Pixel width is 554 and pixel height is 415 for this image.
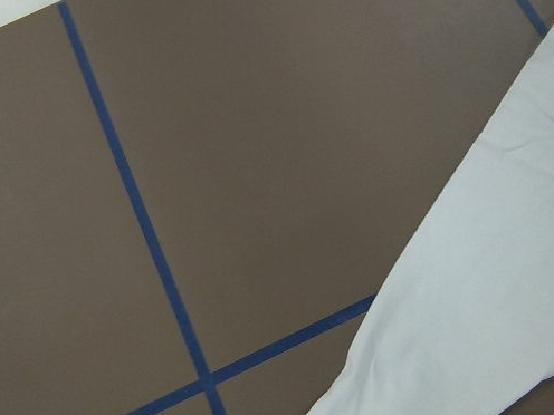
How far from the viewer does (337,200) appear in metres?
0.450

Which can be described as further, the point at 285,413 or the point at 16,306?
the point at 16,306

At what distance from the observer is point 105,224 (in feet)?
1.516

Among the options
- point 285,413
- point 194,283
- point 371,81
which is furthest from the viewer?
point 371,81

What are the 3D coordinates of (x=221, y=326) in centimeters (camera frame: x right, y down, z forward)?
(-4.6, 9.8, 43.0)

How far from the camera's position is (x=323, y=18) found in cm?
50.0

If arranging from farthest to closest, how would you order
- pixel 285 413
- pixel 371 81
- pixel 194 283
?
pixel 371 81 > pixel 194 283 > pixel 285 413

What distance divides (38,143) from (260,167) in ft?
0.688

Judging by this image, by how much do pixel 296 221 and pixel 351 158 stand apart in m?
0.075

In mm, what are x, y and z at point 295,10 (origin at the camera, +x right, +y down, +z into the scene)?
(18, -192, 504)

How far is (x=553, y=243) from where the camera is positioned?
423 millimetres

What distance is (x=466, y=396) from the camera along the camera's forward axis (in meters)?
0.395

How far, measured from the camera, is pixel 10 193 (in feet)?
1.566

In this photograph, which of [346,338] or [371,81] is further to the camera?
[371,81]

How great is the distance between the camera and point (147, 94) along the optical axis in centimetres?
49.3

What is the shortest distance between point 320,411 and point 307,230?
0.476ft

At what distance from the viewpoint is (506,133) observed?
45.1 cm

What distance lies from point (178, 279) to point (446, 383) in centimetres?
23.2

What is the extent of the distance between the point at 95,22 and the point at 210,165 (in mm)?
195

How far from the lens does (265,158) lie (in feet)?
1.529

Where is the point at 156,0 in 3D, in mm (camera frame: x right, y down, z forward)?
(-119, -206, 520)

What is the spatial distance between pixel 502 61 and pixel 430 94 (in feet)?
0.242

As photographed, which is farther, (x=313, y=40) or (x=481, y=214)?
(x=313, y=40)
